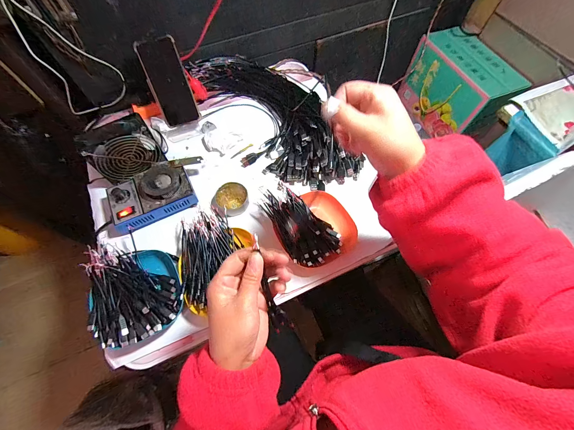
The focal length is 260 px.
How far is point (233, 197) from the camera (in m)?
0.51
